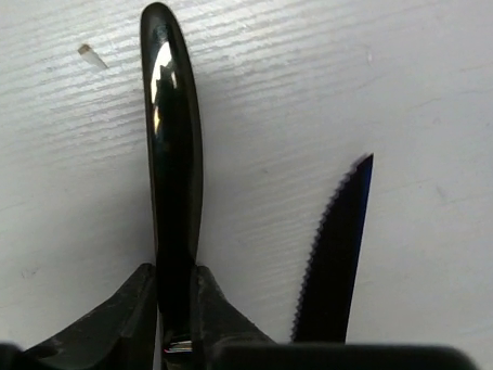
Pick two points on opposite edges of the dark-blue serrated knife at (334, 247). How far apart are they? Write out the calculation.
Physical span ≈ 1.7 cm
Endpoints: (312, 244), (359, 252)
Span in the image = √((359 - 312)² + (252 - 244)²) = 48 px
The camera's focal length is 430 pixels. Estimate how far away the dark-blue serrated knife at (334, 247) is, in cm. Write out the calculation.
Distance = focal length · physical span / span in the image = 430 · 1.7 / 48 = 15.2 cm
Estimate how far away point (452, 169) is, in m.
0.140
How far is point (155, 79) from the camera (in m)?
0.124
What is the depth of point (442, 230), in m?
0.146
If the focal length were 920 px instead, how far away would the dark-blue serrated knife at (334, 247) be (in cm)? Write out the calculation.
Distance = focal length · physical span / span in the image = 920 · 1.7 / 48 = 32.6 cm
